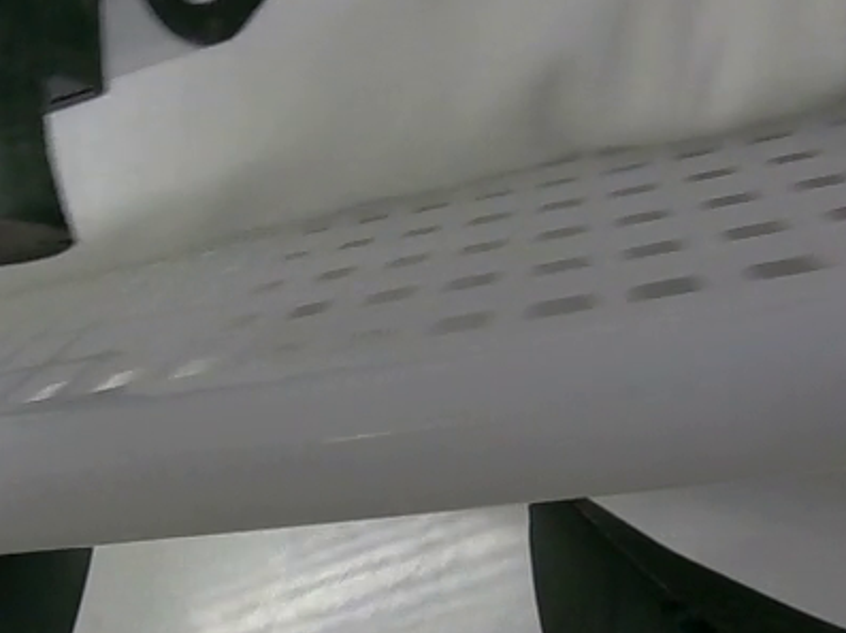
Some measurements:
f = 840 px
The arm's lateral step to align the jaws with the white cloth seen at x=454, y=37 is 3 cm right.
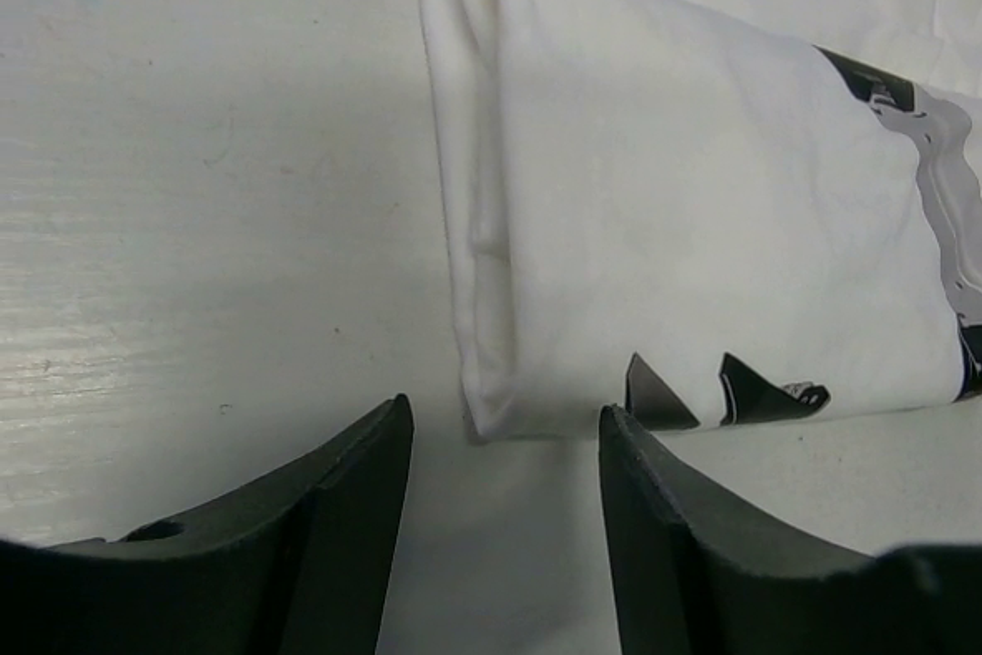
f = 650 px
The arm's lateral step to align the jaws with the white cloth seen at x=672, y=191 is 4 cm right.
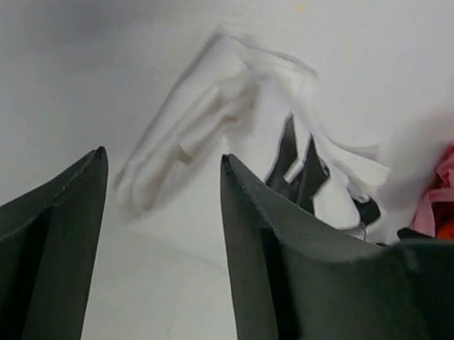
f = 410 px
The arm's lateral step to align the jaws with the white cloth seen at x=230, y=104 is 4 cm right.
